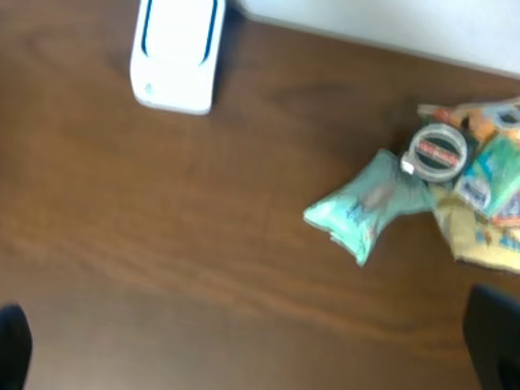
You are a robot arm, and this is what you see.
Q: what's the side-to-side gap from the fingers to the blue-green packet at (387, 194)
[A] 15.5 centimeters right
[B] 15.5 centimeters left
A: [A] 15.5 centimeters right
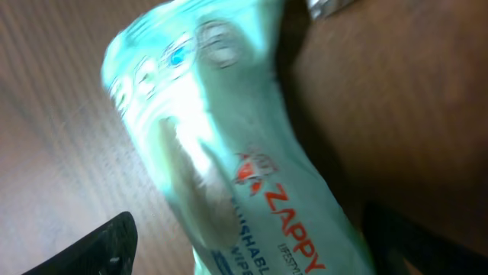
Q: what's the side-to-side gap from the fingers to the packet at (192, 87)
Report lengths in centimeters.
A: 1.4 centimeters left
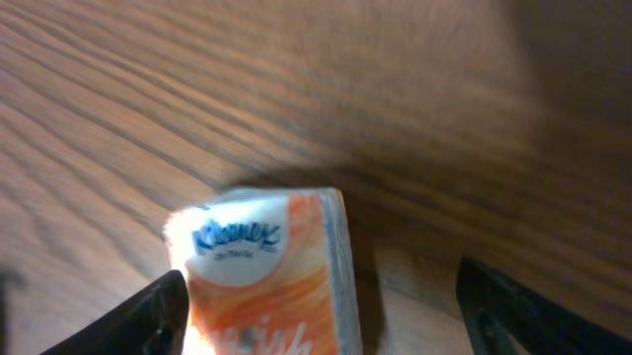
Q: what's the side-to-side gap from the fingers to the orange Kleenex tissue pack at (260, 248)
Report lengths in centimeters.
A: 1.5 centimeters left
